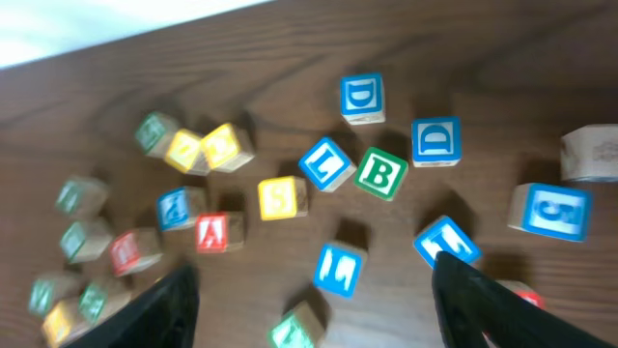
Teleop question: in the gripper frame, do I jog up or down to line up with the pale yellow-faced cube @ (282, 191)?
Down.
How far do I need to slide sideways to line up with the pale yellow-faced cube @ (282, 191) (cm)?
Left: 1.9 centimetres.
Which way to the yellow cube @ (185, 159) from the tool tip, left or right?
Left.
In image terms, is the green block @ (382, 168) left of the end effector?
No.
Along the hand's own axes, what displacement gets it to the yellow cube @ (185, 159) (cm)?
Left: 10.9 centimetres, down: 3.5 centimetres, forward: 18.8 centimetres.
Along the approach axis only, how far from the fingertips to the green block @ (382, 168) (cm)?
~13.1 centimetres.
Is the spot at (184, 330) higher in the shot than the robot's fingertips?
No.
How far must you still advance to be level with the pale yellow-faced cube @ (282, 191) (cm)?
~14.5 centimetres.
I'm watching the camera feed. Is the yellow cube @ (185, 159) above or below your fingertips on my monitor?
Above.
